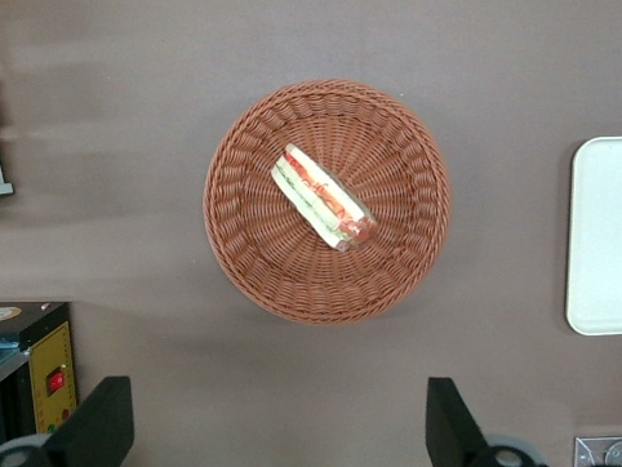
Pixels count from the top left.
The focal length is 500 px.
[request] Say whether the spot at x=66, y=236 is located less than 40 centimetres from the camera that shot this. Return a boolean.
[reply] False
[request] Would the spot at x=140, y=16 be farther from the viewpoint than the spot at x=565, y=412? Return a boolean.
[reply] False
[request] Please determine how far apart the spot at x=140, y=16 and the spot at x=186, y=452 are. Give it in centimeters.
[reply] It comes to 55.8 centimetres.
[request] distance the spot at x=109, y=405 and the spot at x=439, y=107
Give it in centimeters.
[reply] Close to 55.6 centimetres.
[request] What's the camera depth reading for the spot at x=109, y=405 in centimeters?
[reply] It's 13.0 centimetres away.
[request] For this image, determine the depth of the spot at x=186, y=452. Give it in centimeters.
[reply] The spot at x=186, y=452 sits about 67.9 centimetres away.
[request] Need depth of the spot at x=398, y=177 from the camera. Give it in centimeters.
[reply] Approximately 59.9 centimetres.
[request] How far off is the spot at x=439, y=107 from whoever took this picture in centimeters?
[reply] Somewhere near 60.6 centimetres.
